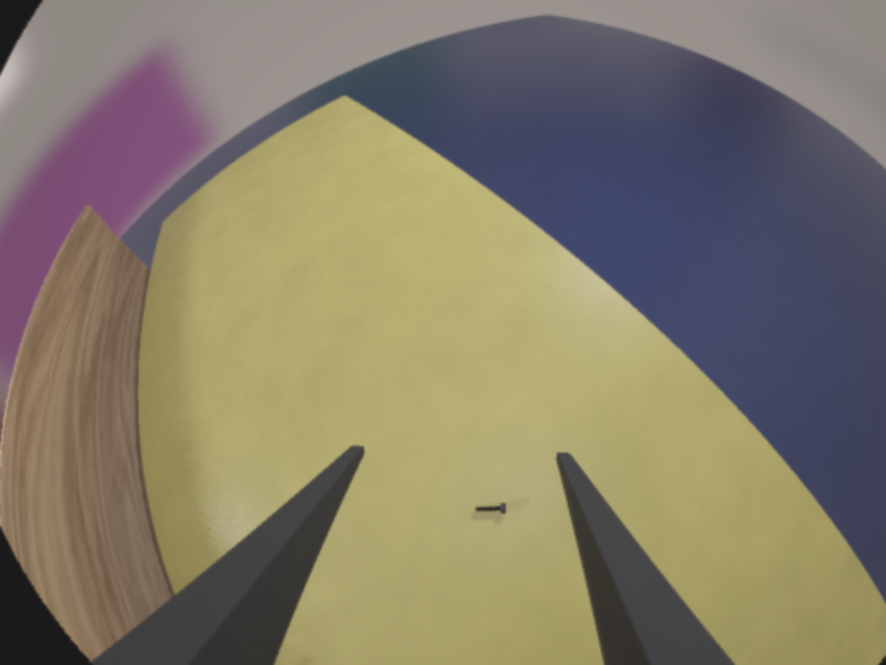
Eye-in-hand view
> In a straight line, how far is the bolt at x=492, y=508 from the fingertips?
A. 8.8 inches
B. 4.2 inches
B. 4.2 inches
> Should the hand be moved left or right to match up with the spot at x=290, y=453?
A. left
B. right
A. left
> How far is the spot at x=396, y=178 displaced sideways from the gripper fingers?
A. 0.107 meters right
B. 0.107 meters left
B. 0.107 meters left
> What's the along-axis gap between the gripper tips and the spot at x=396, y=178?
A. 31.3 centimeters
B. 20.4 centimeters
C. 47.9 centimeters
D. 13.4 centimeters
A. 31.3 centimeters
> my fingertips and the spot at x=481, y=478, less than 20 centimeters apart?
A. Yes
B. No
A. Yes
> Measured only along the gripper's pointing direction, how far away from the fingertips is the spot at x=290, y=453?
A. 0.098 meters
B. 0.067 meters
A. 0.098 meters
